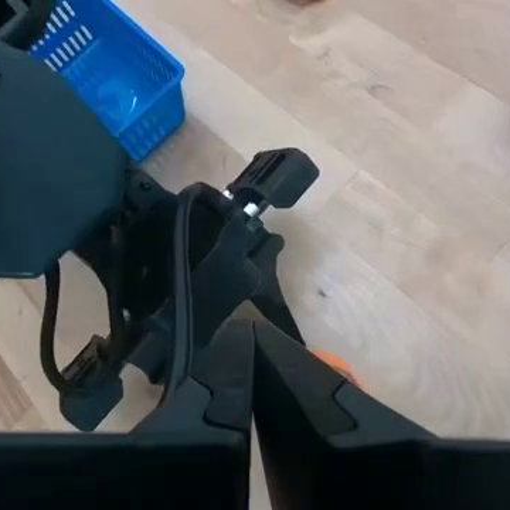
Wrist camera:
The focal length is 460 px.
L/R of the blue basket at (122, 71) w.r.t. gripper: left
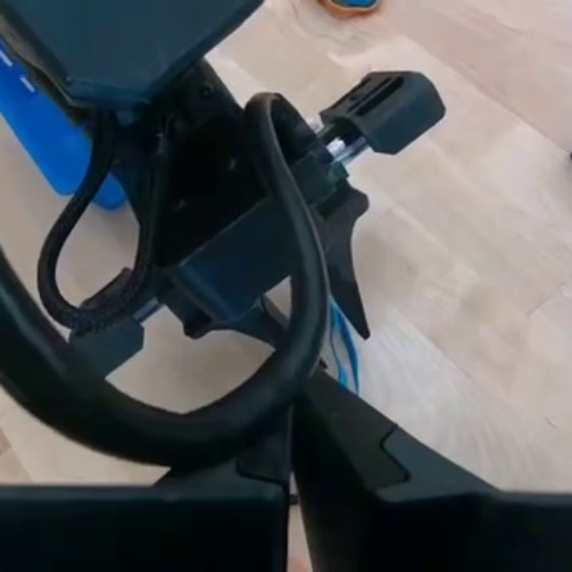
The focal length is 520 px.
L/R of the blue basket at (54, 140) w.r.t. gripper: left
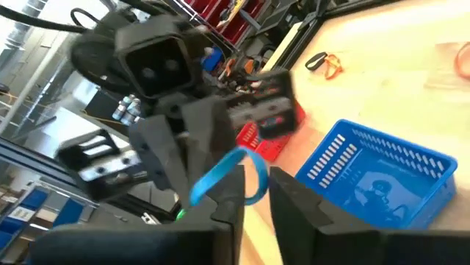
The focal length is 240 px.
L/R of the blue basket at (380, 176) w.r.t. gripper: right
